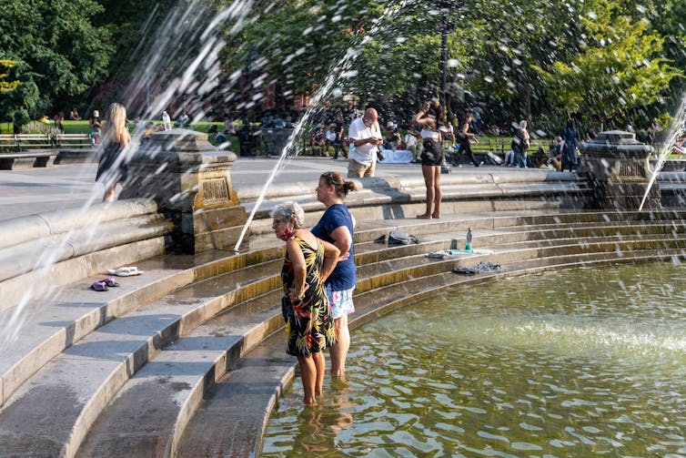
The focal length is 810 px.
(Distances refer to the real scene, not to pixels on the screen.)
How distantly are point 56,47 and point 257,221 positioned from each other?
43.0 metres

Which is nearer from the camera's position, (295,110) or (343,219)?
(343,219)

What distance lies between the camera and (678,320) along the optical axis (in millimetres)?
9523

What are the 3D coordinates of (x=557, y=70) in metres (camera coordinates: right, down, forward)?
(10.49, -7.75, 39.84)

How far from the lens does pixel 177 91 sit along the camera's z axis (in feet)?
206

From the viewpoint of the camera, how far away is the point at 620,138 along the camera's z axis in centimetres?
1605

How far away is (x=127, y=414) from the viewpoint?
5316mm

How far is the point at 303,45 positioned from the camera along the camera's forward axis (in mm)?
39750

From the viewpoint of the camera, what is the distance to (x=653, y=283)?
12.0 metres

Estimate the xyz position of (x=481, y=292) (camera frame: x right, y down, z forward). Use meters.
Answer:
(1.89, 0.87, 11.07)

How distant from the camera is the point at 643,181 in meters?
16.0

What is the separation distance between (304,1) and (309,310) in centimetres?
3773

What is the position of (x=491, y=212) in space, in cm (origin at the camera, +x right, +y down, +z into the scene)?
(278, -31, 1523)

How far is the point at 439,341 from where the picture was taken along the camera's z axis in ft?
27.8

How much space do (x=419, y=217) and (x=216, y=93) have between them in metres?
50.2

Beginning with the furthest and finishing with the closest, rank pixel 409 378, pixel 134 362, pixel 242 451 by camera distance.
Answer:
1. pixel 409 378
2. pixel 134 362
3. pixel 242 451

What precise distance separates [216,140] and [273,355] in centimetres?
2848

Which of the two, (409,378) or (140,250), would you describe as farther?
(140,250)

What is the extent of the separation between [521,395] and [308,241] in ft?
7.46

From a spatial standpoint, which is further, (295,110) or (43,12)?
(295,110)

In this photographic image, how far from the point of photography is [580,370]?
751 centimetres

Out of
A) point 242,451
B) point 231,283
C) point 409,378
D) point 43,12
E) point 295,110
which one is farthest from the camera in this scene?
point 295,110

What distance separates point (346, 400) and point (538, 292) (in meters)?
5.31
